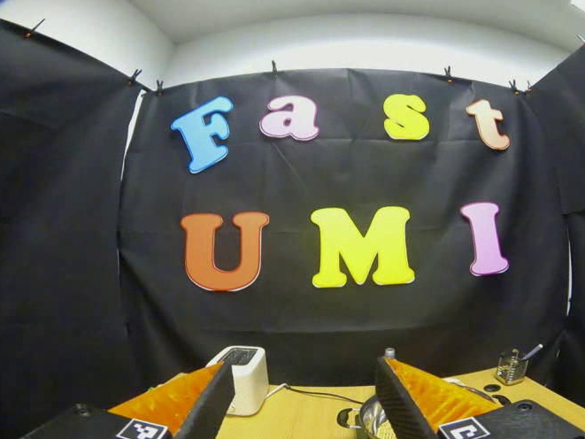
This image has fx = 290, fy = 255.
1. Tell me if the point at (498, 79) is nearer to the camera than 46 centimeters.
No
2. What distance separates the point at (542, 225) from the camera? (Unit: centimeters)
78.3 centimeters
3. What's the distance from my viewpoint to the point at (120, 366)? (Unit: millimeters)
716 millimeters
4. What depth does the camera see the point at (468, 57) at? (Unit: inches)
45.1 inches
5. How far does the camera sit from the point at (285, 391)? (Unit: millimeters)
667 millimeters
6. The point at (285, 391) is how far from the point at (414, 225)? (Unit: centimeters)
73.9 centimeters
